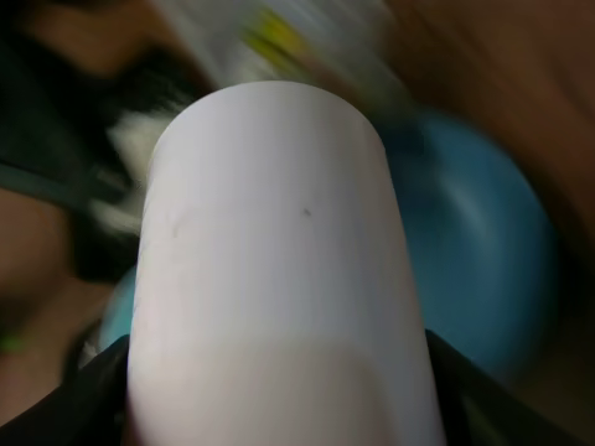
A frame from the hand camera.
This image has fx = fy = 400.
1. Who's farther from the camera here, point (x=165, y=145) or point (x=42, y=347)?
Point (x=42, y=347)
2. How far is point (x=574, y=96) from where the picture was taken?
12 inches
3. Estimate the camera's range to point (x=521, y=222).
9 inches
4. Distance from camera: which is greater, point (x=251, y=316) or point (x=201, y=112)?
Point (x=201, y=112)
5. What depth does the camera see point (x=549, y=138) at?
12 inches
